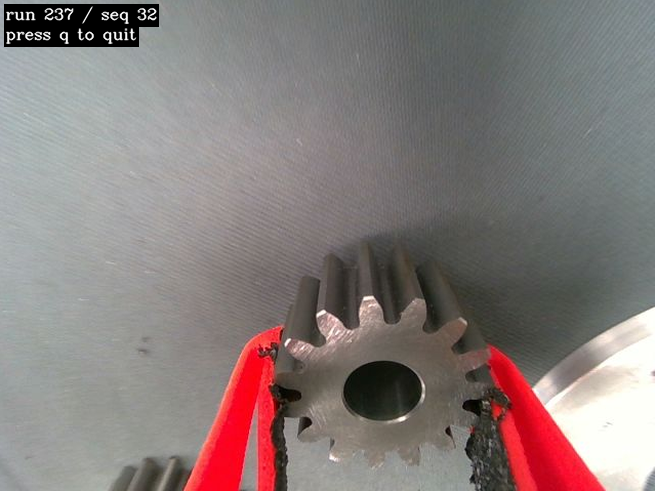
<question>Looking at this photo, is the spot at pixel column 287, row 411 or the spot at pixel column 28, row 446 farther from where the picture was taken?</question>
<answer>the spot at pixel column 28, row 446</answer>
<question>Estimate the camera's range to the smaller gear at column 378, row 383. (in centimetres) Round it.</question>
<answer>About 8 centimetres.</answer>
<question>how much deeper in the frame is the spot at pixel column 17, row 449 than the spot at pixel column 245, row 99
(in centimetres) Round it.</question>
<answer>by 6 centimetres</answer>
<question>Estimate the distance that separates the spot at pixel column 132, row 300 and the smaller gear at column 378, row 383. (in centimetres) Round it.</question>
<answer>~7 centimetres</answer>
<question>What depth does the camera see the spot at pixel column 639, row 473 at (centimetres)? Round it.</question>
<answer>Estimated at 13 centimetres.</answer>
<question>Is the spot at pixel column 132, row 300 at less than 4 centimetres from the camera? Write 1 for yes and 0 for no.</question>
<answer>0</answer>
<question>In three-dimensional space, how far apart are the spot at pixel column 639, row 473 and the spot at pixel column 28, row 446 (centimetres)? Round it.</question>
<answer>The distance is about 20 centimetres.</answer>
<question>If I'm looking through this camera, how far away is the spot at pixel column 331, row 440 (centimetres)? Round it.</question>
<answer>That's 8 centimetres.</answer>
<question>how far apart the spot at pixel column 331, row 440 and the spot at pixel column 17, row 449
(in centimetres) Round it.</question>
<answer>I'd say 13 centimetres.</answer>
